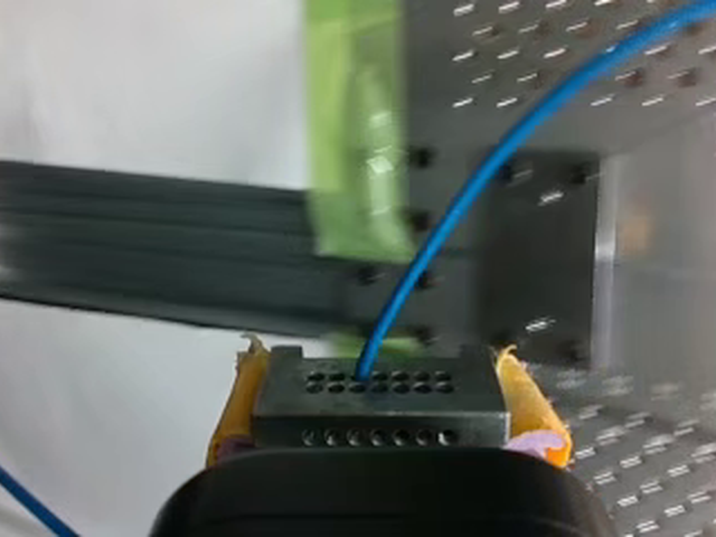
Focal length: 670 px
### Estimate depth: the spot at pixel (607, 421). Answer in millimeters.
Close to 308 mm.

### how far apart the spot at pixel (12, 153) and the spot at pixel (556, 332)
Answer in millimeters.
Straight line: 346 mm.

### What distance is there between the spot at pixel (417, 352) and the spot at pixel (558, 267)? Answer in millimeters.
roughly 84 mm

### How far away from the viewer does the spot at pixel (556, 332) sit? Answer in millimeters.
The depth is 306 mm.

